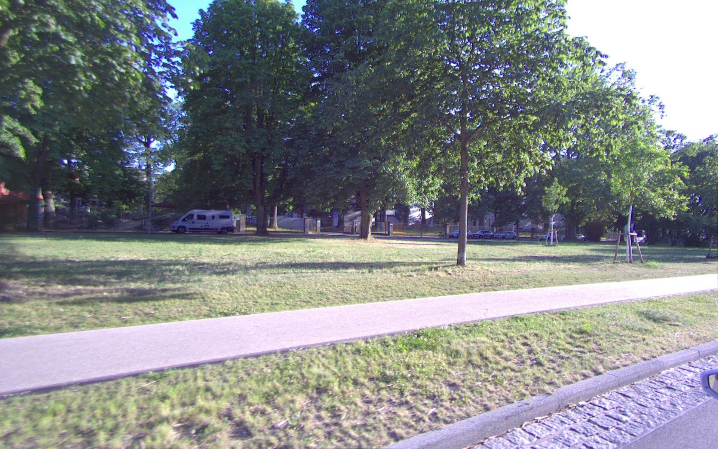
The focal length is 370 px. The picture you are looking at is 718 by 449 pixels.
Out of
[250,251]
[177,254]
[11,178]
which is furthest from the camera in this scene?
[11,178]

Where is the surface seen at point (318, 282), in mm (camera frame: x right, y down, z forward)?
(-876, 1089, 7531)

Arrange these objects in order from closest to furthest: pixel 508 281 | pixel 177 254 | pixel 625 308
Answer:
pixel 625 308
pixel 508 281
pixel 177 254

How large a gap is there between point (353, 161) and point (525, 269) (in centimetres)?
1574

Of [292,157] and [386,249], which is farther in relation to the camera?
[292,157]

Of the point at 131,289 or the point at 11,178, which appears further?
the point at 11,178

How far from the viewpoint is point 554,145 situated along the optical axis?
10386 millimetres

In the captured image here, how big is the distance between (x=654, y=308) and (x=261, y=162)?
1091 inches

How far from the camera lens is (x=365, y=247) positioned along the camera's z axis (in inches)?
727

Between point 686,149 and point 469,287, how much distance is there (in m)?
67.2

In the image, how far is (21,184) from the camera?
867 inches

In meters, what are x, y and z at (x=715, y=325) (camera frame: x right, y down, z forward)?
(5.69, 1.52, 5.92)

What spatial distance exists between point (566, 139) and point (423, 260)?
5.59 meters

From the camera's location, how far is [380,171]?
25.1 metres

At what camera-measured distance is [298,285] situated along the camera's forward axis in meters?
7.19

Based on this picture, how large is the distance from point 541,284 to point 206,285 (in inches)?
307

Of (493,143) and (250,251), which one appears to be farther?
(250,251)

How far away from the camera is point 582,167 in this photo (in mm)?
41946

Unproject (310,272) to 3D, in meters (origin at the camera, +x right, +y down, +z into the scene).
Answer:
(-1.19, 1.01, 8.49)

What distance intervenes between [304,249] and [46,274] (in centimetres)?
921

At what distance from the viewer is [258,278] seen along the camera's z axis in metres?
7.57

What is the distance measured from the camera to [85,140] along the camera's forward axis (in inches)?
979

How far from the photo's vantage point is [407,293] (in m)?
7.36
